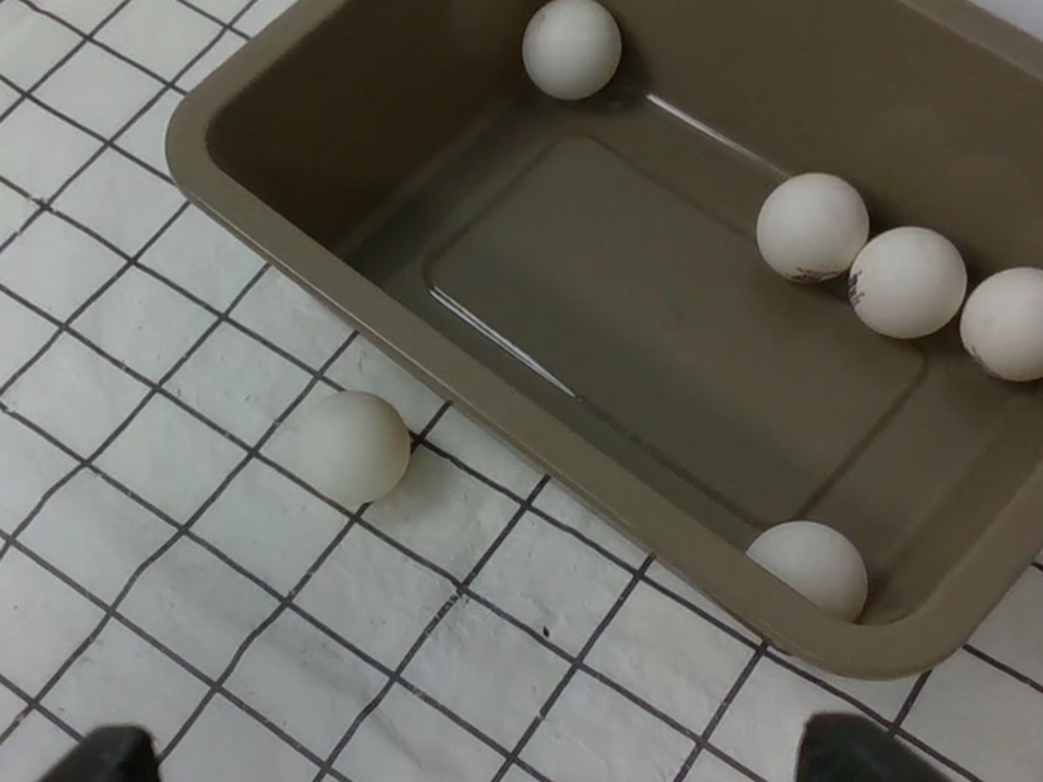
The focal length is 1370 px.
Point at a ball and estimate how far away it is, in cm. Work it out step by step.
Location: (569, 47)
Edges: (535, 84), (608, 11)
Span in the image = sqrt((608 - 535)^2 + (84 - 11)^2) = 103 px
Physical span: about 3.9 cm
Distance = focal length * physical span / span in the image = 1370 * 3.9 / 103 = 51.9 cm
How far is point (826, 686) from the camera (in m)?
0.454
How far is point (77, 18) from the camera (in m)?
0.604
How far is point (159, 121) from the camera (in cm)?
57.5
